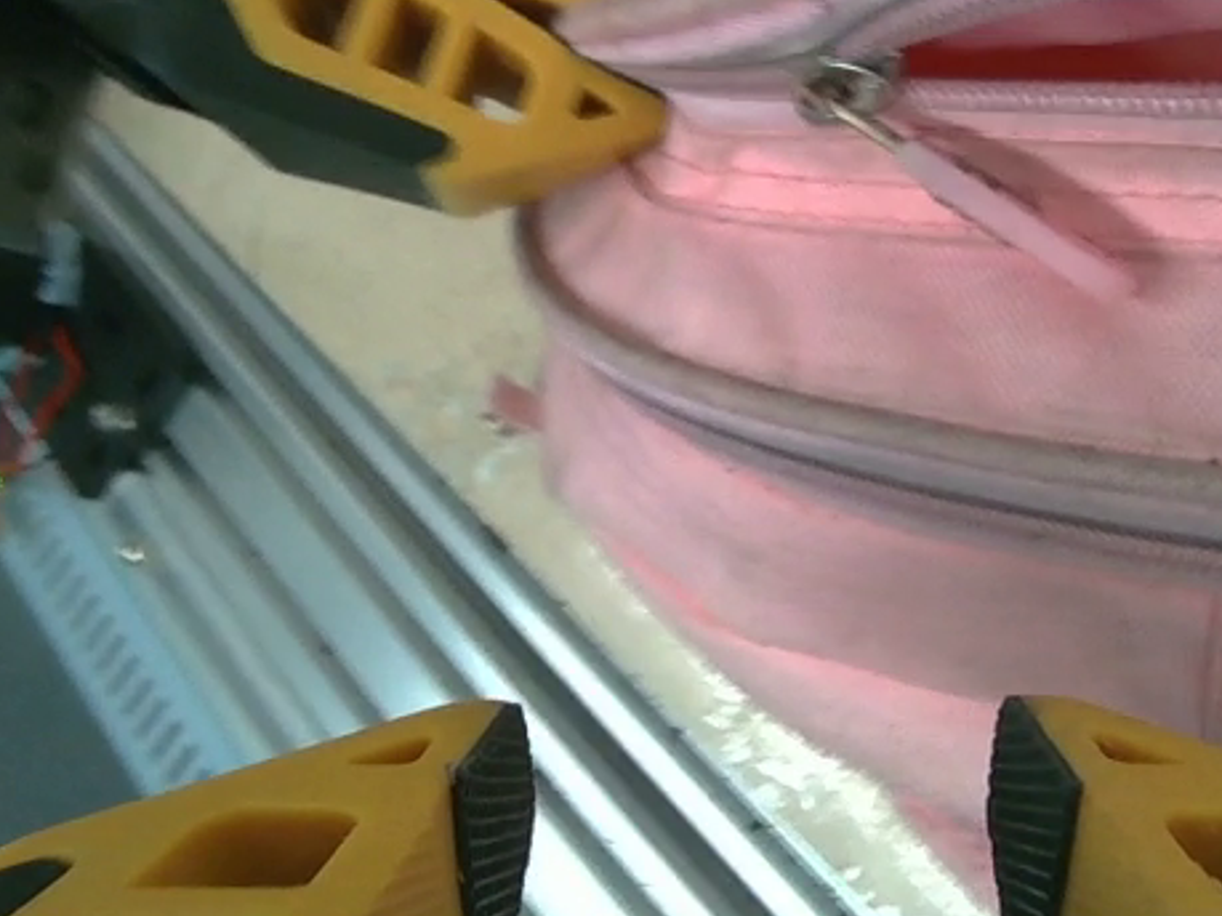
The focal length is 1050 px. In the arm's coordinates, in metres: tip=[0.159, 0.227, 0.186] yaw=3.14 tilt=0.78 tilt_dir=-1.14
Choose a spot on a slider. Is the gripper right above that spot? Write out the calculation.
Slider: at (847, 91)
Spot straight below the gripper: (934, 696)
Gap right in the picture ~ 0.004 m
Gap up in the picture ~ 0.072 m
Picture right, in the arm's axes = (cos(yaw), sin(yaw)) = (cos(3.14), sin(3.14)) = (-1.000, 0.002)
Picture up, in the arm's axes = (-sin(yaw), cos(yaw)) = (-0.002, -1.000)
Move = gap right * picture right + gap up * picture up = 0.004 * (-1.000, 0.002) + 0.072 * (-0.002, -1.000) = (-0.004, -0.072) m
Target = tip + move = (0.159, 0.227) + (-0.004, -0.072) = (0.155, 0.155) m
Length of the move = sqrt((-0.004)**2 + (-0.072)**2) = 0.072 m
Lined up (within 0.02 m)? 0.072 >= 0.02, so no
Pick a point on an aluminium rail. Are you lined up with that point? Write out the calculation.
Aluminium rail: at (416, 589)
Spot straight below the gripper: (934, 696)
Gap right in the picture ~ -0.190 m
Gap up in the picture ~ 0.018 m
Picture right, in the arm's axes = (cos(yaw), sin(yaw)) = (cos(3.14), sin(3.14)) = (-1.000, 0.002)
Picture up, in the arm's axes = (-sin(yaw), cos(yaw)) = (-0.002, -1.000)
Move = gap right * picture right + gap up * picture up = -0.190 * (-1.000, 0.002) + 0.018 * (-0.002, -1.000) = (0.190, -0.018) m
Target = tip + move = (0.159, 0.227) + (0.190, -0.018) = (0.349, 0.209) m
Length of the move = sqrt(0.190**2 + (-0.018)**2) = 0.191 m
Lined up (within 0.02 m)? 0.191 >= 0.02, so no
